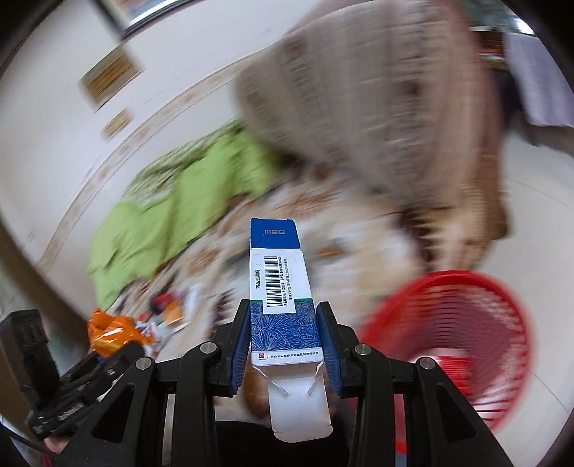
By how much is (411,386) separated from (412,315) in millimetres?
216

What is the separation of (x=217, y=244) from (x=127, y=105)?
3.118 ft

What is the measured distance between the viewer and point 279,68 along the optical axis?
36.1cm

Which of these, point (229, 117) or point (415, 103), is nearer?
point (415, 103)

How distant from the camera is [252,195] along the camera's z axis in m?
0.791

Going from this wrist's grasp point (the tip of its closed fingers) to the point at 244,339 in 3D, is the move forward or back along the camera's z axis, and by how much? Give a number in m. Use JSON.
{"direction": "back", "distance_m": 0.034}

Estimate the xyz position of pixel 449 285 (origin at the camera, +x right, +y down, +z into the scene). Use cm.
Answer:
(20.2, 4.5, 21.0)

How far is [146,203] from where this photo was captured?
77.4 centimetres

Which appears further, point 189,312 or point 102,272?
point 102,272

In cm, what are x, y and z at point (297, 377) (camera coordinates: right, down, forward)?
(0.8, 6.6, 10.0)

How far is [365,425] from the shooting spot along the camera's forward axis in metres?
0.042

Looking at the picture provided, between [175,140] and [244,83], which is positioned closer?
[244,83]

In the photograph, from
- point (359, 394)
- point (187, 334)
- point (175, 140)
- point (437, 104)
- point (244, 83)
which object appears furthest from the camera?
point (175, 140)

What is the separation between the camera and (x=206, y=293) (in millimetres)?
473

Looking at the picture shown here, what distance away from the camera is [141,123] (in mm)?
818

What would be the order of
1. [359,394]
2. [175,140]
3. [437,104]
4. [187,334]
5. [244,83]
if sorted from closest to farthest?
1. [359,394]
2. [437,104]
3. [187,334]
4. [244,83]
5. [175,140]

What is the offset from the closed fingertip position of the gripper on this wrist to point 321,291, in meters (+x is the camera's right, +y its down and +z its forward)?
(0.055, 0.027, 0.183)

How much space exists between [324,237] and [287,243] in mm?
258

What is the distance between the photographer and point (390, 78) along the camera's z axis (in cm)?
18.3

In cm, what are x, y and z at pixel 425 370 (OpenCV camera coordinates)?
(5.3, 4.5, 6.0)

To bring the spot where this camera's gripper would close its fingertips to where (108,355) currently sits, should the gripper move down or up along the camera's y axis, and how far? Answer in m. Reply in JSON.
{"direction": "down", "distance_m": 0.060}

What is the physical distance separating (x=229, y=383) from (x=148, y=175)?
109.2 cm

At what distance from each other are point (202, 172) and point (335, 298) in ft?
2.346

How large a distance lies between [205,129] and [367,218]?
980 millimetres

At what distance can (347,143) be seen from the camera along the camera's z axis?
362 mm

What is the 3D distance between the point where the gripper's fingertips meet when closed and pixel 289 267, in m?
0.025

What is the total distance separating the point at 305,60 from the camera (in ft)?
0.938
